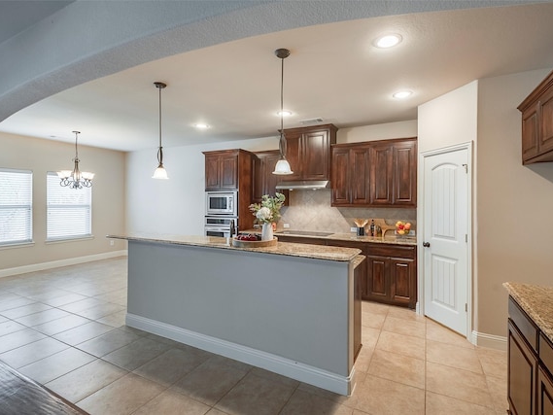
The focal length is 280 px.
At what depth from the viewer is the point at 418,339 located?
2.99m

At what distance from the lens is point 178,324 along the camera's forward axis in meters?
3.02

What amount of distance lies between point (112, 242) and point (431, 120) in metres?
7.61

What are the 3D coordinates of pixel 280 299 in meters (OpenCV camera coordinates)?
(0.04, 0.81, 2.43)

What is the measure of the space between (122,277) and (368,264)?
15.2 feet

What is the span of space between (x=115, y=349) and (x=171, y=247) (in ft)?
3.69

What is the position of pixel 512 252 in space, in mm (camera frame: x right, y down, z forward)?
(2358, 446, 2697)

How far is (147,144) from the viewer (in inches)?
255

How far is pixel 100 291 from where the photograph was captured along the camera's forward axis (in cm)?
469

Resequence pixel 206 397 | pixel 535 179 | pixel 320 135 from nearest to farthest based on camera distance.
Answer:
1. pixel 206 397
2. pixel 535 179
3. pixel 320 135

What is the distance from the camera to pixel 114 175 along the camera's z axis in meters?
7.33

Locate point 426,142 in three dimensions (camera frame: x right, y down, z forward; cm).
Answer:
(194, -84, 352)

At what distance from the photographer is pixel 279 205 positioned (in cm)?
272

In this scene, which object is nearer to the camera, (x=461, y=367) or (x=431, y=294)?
(x=461, y=367)

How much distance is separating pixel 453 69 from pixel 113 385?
4118 millimetres

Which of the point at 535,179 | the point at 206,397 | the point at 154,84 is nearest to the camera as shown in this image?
the point at 206,397

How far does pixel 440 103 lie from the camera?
3.30 metres

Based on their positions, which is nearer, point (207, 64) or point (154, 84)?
point (207, 64)

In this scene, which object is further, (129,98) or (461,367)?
(129,98)

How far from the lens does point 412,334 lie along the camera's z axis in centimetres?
309

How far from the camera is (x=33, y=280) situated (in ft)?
17.2

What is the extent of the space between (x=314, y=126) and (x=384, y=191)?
156 cm

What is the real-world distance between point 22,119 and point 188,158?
2.85 m
